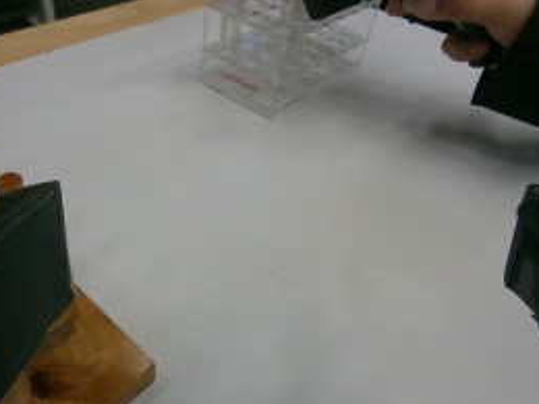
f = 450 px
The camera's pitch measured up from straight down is 47 degrees.
